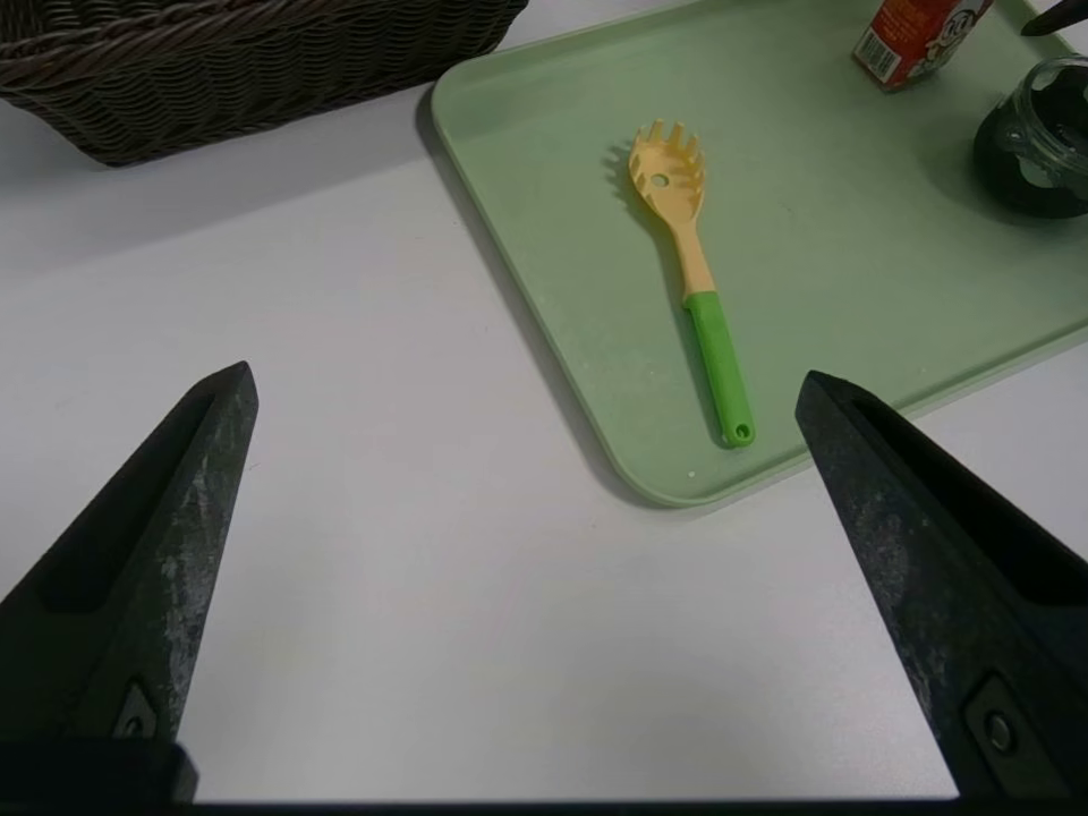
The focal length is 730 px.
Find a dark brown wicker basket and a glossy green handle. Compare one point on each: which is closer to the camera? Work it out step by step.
Dark brown wicker basket: at (154, 77), depth ≈ 31.0 cm
Glossy green handle: at (703, 304), depth ≈ 34.6 cm
Compare the depths: 31.0 < 34.6
Closer to the camera: dark brown wicker basket
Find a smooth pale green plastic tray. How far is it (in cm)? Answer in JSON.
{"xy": [900, 287], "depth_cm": 37.4}
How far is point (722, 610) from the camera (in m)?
0.308
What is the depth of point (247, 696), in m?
0.284
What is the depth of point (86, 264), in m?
0.351
